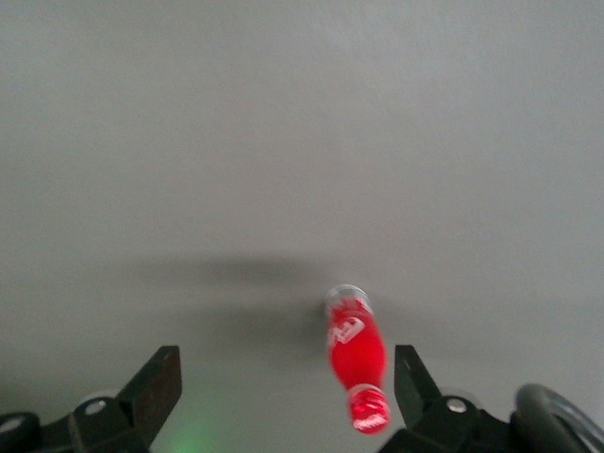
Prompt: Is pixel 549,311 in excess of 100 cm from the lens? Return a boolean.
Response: false

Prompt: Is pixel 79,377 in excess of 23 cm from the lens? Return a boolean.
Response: true

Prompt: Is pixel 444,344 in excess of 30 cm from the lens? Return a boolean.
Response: true

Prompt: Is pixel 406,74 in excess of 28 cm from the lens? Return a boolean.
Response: true

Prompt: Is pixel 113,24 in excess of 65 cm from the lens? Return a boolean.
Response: false

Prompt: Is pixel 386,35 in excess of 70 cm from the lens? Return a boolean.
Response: false

